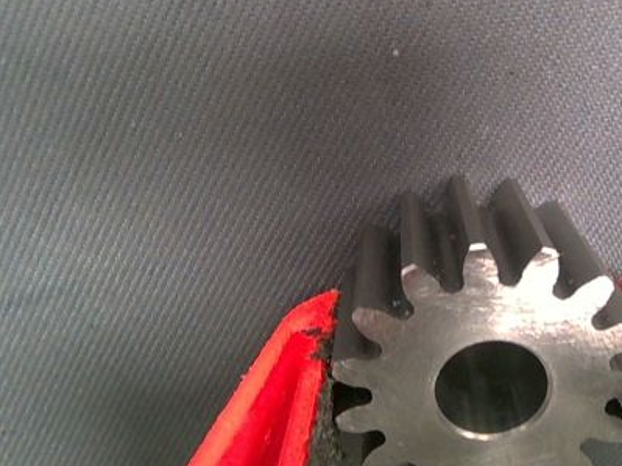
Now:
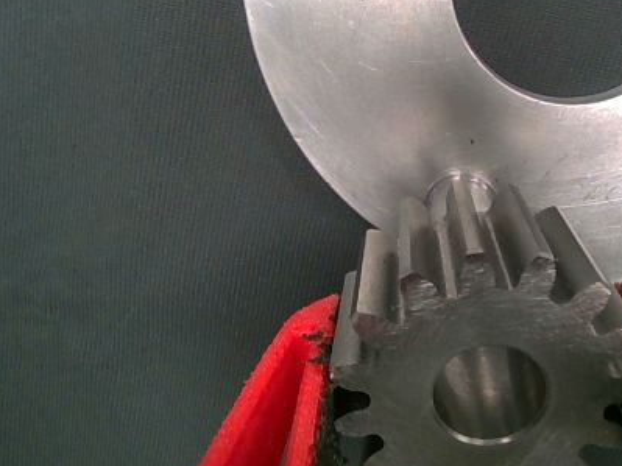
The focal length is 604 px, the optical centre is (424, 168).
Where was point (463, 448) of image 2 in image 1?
moved
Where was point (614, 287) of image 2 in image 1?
on the gripper
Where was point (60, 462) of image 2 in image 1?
out of view
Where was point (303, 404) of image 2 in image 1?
on the gripper
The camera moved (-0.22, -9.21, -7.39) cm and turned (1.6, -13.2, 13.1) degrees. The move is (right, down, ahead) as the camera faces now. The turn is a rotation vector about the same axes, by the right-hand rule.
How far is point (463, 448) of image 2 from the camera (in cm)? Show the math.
Match in image 1: it moved, so can't triangulate
Depth by eye ≈ 8.1 cm
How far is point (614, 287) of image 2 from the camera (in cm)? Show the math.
Match in image 1: it moves with the camera, so can't triangulate
Depth by eye ≈ 8.4 cm
